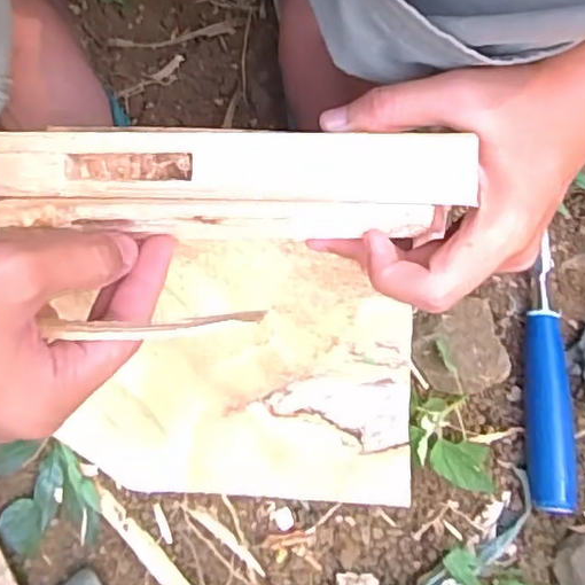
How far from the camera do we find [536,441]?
0.414m

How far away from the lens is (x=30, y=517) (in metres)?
0.389

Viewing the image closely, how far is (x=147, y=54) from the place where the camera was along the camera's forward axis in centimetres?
48.3

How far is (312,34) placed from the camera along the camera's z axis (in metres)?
0.388

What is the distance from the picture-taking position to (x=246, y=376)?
38.1cm

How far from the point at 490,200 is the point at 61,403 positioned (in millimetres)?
189

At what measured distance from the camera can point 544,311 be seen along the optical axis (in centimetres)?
43.0

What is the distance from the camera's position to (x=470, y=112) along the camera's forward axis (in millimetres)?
287

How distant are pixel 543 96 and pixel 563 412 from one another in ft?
0.638

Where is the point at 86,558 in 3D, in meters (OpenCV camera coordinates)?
(-0.114, 0.141, 0.396)

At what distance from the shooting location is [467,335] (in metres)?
0.428

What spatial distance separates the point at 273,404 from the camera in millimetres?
384

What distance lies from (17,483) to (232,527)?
0.123m

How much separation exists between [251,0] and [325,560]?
368 millimetres

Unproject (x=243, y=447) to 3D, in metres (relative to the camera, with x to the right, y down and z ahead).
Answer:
(-0.028, 0.081, 0.389)

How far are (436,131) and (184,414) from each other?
20.5cm

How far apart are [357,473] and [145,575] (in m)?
0.126

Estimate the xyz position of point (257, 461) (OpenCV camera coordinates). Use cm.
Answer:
(-2.1, 8.8, 39.1)
